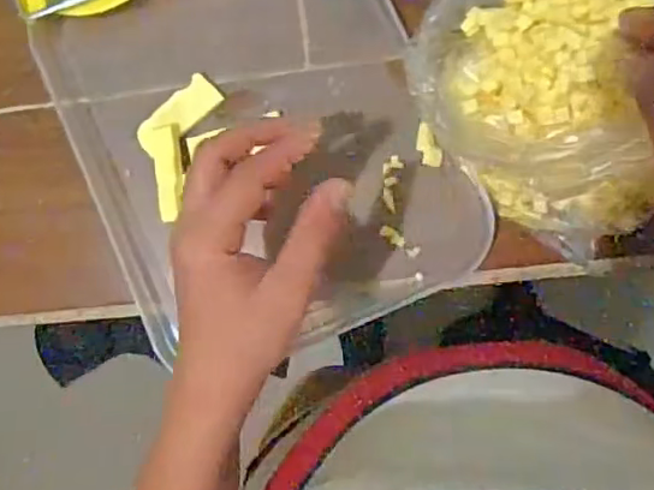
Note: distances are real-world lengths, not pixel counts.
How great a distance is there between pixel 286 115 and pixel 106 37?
14.3 centimetres

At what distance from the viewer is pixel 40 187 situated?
509 millimetres

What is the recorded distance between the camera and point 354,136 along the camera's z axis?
1.549 ft

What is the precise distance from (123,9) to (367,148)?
0.20 metres

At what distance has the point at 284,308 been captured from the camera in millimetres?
337

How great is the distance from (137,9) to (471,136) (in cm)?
25.5

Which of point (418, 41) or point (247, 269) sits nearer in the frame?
point (247, 269)

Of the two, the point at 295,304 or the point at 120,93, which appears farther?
the point at 120,93

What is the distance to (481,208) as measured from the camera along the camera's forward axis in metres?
0.46

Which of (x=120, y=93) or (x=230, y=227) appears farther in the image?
(x=120, y=93)

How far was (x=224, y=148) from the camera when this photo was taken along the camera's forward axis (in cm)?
33.3

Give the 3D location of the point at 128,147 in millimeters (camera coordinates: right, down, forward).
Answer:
(-145, -73, 493)

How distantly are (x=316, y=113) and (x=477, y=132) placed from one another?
0.380ft

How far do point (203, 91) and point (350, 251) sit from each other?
0.15m

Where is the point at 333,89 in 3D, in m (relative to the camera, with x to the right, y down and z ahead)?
(0.004, -0.109, 0.471)

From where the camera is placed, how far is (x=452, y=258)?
0.47 m

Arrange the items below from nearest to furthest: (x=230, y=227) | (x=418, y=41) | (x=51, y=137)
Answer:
(x=230, y=227) < (x=418, y=41) < (x=51, y=137)

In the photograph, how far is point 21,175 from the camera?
507 mm

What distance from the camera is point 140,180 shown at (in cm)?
49.5

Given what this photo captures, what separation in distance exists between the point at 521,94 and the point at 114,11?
28.3cm

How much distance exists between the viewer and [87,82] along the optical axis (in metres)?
0.48

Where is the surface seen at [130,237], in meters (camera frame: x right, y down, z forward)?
(-0.140, -0.008, 0.490)

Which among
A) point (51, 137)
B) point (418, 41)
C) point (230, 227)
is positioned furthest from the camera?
point (51, 137)
